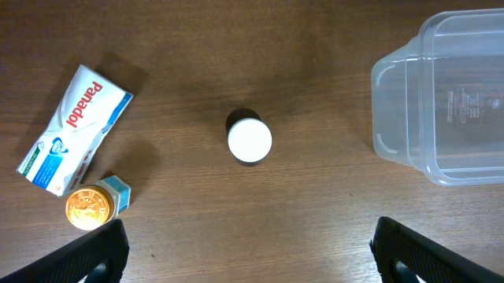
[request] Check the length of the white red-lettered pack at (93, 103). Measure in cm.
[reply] Around 12.0 centimeters.
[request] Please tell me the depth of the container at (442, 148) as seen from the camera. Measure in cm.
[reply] Around 29.8 centimeters.
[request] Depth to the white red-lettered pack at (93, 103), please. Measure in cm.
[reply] Around 24.3 centimeters.
